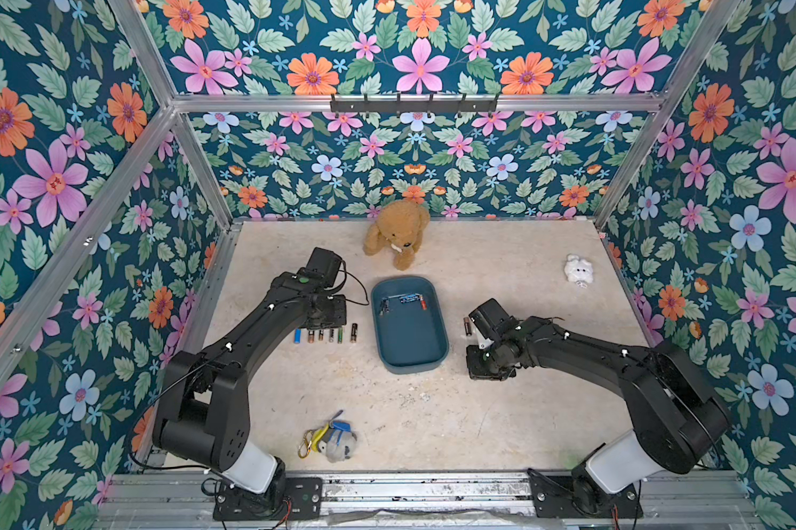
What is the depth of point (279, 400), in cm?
88.3
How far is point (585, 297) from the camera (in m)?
1.049
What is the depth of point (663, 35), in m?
0.848
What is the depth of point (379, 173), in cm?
114.1
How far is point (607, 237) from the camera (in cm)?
124.5
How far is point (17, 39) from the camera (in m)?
0.594
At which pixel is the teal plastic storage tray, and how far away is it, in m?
(412, 339), 0.947 m
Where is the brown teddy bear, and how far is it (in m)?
(398, 227), 0.979 m
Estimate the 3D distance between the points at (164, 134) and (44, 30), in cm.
32.9
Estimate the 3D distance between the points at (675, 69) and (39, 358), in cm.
138.5
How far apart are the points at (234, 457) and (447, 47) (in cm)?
86.3
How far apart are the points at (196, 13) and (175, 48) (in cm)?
10.3
